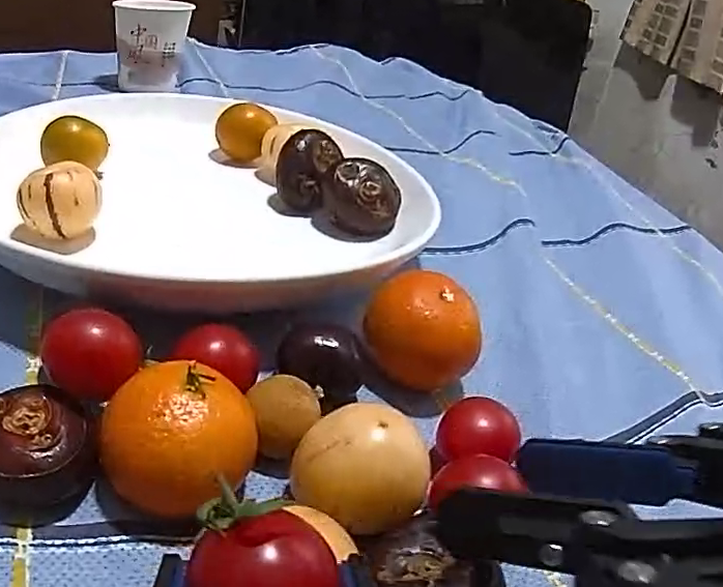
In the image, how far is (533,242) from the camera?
0.383m

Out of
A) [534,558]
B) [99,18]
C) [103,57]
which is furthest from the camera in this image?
[99,18]

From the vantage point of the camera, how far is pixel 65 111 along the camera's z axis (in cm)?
36.5

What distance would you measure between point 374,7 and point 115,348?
140.3 cm

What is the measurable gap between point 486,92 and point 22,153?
149.8cm

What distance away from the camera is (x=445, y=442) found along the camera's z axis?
20.9 centimetres

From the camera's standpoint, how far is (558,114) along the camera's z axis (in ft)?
5.899

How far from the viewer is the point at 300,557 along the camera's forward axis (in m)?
0.101

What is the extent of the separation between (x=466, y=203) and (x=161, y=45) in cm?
29.6

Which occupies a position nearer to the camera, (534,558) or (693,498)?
(534,558)

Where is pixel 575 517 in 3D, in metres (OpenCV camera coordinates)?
(0.052, 0.050, 0.138)

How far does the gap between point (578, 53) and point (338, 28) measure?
0.769 metres

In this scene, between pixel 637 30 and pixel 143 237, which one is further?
pixel 637 30

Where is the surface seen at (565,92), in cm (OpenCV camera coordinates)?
(60.9, -60.9, 176.6)

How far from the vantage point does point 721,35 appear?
1.273m

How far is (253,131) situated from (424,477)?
0.884 ft

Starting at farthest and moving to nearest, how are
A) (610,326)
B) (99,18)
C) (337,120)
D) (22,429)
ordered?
1. (99,18)
2. (337,120)
3. (610,326)
4. (22,429)

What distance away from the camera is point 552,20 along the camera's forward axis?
1624 millimetres

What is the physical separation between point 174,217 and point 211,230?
0.075 ft

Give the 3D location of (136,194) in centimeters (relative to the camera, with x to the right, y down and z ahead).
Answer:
(-12.1, -5.8, 33.2)

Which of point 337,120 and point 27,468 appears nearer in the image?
point 27,468

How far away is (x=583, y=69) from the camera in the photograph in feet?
5.935

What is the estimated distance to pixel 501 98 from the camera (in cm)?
167.9
